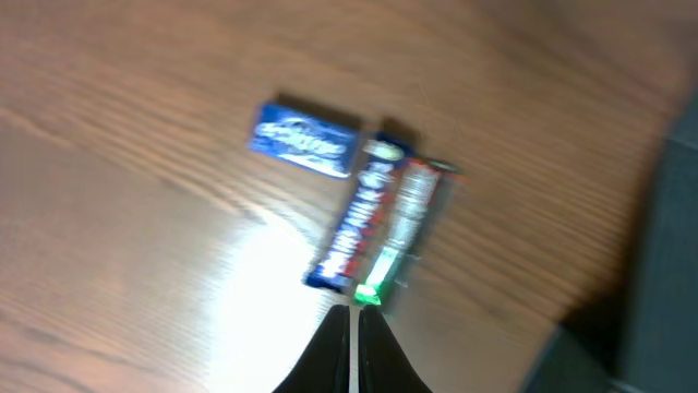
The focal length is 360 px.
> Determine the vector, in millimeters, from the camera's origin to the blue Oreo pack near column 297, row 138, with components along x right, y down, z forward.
(-41, -44, 267)
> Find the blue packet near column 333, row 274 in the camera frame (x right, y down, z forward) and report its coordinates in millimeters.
(-15, 63, 288)
